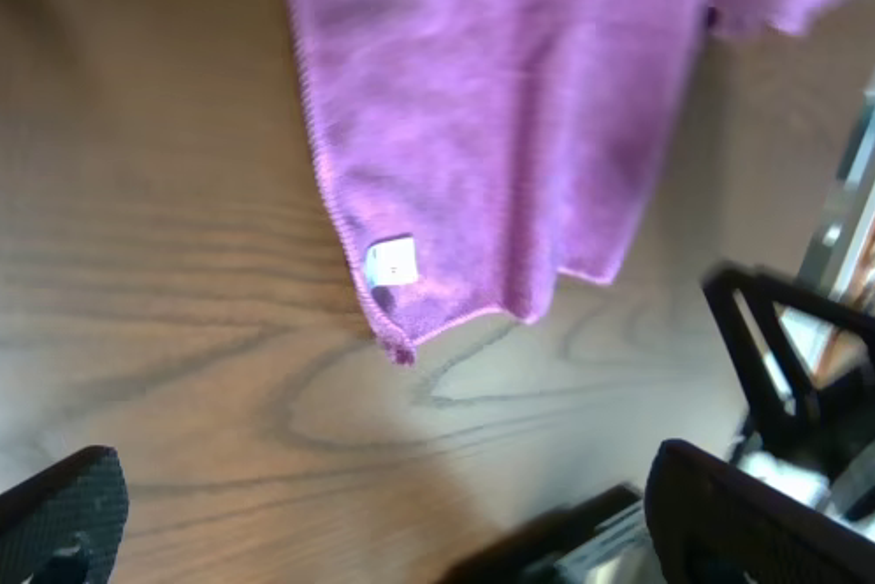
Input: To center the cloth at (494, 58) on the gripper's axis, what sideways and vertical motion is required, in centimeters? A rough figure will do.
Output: 5 centimetres right, 4 centimetres up.
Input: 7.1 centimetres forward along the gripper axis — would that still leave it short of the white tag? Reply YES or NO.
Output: YES.
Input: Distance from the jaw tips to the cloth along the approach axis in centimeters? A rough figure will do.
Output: About 20 centimetres.
